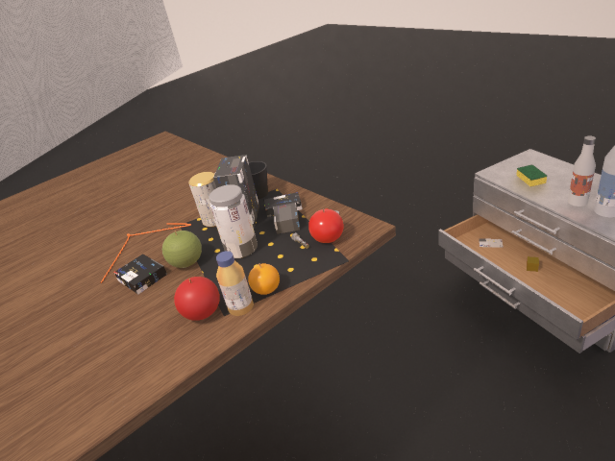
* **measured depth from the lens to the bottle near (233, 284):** 82.8 cm.
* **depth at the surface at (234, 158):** 109.9 cm.
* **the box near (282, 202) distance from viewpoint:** 114.1 cm.
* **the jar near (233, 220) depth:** 95.7 cm.
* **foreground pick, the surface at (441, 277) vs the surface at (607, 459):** The surface at (607, 459).
